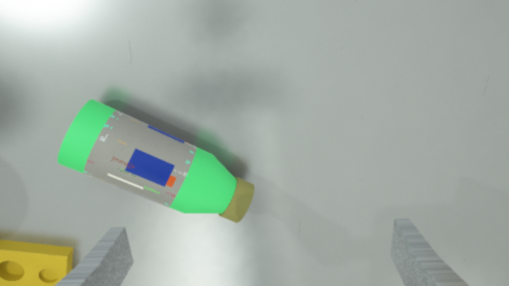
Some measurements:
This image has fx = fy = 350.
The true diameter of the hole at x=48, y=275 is 0.013 metres.
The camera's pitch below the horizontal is 70°.
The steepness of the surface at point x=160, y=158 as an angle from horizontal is 37°.
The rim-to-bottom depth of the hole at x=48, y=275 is 0.004 metres.
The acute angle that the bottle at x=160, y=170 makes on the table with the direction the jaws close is 32°.
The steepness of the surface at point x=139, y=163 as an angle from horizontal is 17°.
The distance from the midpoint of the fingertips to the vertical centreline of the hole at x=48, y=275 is 0.176 metres.
